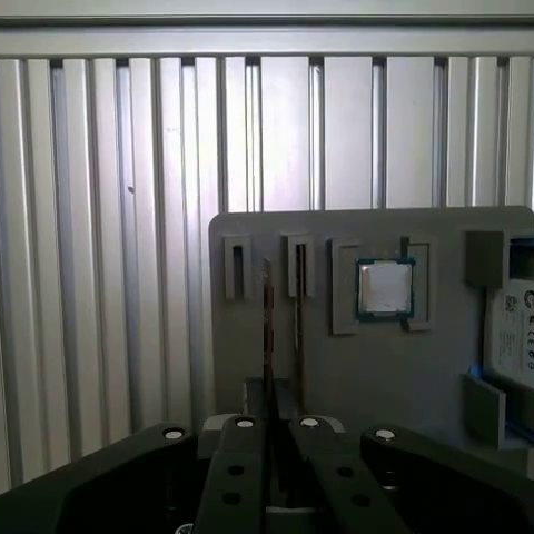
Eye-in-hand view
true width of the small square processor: 3.3 centimeters
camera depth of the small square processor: 26.1 centimeters
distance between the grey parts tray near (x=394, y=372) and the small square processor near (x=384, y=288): 5.8 centimeters
